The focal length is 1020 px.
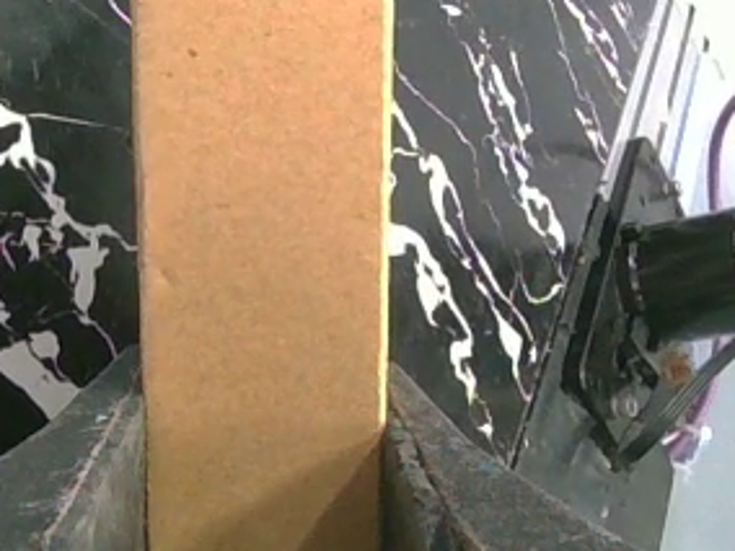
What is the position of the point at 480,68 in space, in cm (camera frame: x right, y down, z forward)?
(4.9, -9.2, 45.4)

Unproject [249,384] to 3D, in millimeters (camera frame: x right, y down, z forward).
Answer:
(-14, 12, 116)

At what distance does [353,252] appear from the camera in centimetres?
11.5

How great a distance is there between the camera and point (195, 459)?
0.117 meters

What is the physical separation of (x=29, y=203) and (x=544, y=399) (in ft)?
0.874

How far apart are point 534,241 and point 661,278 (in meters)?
0.082

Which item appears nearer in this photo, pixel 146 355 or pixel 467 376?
pixel 146 355

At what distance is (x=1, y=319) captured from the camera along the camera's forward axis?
0.226m

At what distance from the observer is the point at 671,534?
1.742 ft

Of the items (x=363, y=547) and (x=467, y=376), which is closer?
(x=363, y=547)

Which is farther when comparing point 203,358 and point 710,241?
point 710,241

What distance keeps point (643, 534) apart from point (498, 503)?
43.8 cm

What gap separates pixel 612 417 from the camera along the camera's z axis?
0.477m

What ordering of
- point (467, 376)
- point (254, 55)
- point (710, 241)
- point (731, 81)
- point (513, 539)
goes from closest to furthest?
1. point (513, 539)
2. point (254, 55)
3. point (467, 376)
4. point (710, 241)
5. point (731, 81)

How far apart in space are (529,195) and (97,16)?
25.1cm

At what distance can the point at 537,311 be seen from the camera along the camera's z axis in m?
0.454

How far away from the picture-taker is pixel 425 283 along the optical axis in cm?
38.1

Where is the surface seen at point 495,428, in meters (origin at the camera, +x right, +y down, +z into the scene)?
(0.049, 0.059, 0.403)

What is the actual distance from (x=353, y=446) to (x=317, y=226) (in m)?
0.026

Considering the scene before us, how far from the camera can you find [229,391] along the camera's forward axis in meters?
0.116

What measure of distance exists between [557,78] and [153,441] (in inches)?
17.51

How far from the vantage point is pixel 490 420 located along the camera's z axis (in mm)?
400

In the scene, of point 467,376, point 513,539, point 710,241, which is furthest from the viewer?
point 710,241
